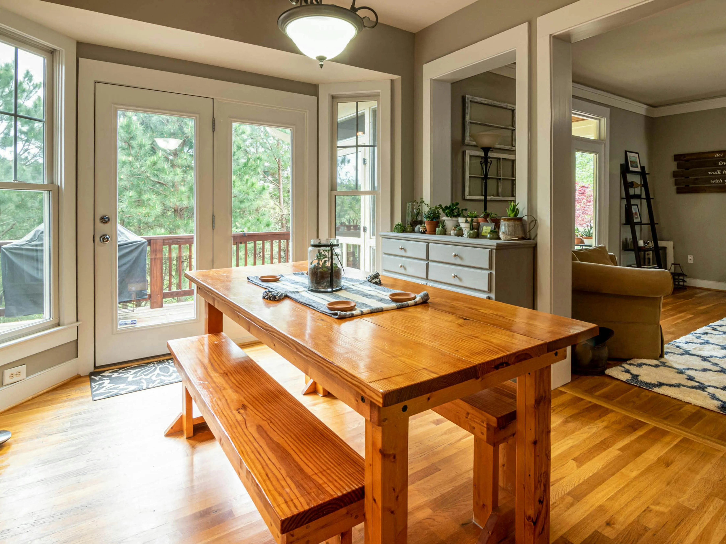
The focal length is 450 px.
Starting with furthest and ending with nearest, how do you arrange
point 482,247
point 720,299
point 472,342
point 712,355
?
point 720,299, point 712,355, point 482,247, point 472,342

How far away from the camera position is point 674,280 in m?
6.44

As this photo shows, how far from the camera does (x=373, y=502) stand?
1034 millimetres

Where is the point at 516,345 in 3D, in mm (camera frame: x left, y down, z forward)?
(-404, 193, 1167)

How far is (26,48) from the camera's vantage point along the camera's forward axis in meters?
2.69

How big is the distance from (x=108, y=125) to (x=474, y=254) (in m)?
2.65

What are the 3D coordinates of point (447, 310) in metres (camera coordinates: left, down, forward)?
(-0.30, 0.14, 1.59)

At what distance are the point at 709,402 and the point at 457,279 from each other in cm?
162

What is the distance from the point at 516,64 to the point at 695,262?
5.24 meters

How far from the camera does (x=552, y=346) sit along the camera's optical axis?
120 centimetres

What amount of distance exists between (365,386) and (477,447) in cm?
86

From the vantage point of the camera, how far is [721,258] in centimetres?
613

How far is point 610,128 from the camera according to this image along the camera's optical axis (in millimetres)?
5844

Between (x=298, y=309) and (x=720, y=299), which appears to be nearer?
(x=298, y=309)

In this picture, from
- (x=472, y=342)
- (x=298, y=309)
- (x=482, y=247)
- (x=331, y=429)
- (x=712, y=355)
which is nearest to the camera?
(x=472, y=342)

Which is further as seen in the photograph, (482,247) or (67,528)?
(482,247)

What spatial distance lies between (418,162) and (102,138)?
2402 millimetres

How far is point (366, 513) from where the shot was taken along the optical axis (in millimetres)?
1056

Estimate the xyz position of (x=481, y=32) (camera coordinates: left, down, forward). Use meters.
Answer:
(-0.85, -1.72, 3.19)

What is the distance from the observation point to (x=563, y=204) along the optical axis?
2848mm

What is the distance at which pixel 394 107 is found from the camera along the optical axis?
12.5ft

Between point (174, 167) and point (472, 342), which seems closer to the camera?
point (472, 342)

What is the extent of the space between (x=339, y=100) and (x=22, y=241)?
2586 millimetres
